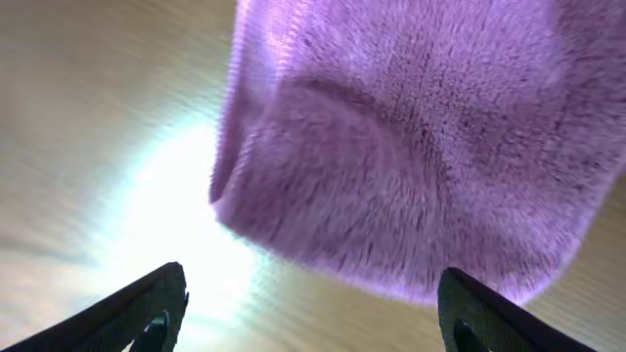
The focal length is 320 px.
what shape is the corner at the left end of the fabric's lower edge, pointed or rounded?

It's a slightly rounded corner.

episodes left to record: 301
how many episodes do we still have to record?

301 episodes

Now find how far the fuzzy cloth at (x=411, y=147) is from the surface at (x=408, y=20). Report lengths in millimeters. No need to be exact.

roughly 50 mm

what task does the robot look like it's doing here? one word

Folding

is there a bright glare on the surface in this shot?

Yes, there's a bright patch of reflected light on the left side.

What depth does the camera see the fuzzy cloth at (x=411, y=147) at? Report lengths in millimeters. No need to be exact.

Looks like 132 mm.

